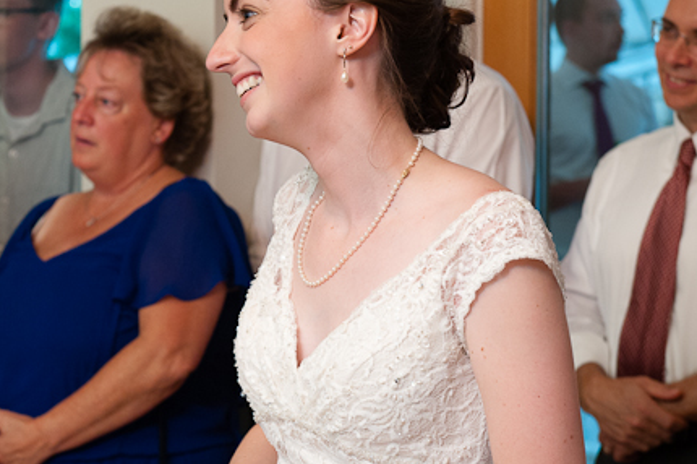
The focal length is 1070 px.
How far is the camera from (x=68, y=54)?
8.54 ft

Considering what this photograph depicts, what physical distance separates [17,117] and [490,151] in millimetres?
1170

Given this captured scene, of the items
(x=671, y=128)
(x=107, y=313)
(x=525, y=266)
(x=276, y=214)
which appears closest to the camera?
(x=525, y=266)

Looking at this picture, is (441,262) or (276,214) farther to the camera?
(276,214)

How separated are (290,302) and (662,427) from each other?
1130 millimetres

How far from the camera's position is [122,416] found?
2.07 m

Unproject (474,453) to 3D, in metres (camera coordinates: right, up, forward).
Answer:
(0.15, -0.26, 1.29)

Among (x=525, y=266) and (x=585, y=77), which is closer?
(x=525, y=266)

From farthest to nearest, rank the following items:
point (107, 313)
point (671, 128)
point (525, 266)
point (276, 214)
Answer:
1. point (671, 128)
2. point (107, 313)
3. point (276, 214)
4. point (525, 266)

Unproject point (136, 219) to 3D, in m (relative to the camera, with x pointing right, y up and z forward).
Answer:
(-0.43, 0.02, 2.18)

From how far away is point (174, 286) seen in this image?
2087 millimetres

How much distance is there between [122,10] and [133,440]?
94cm

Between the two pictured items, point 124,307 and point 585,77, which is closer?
point 124,307

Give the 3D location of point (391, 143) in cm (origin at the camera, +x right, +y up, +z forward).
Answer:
(5, 11, 138)

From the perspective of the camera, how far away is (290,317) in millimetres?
1385

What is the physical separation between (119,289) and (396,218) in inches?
36.4

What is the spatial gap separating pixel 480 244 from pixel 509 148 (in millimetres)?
1101

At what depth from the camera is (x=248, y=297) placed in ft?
4.93

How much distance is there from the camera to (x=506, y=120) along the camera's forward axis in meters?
2.25

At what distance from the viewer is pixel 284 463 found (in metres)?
1.44

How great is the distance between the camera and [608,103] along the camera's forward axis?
262cm

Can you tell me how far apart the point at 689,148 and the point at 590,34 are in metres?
0.41

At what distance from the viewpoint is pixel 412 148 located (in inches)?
54.7
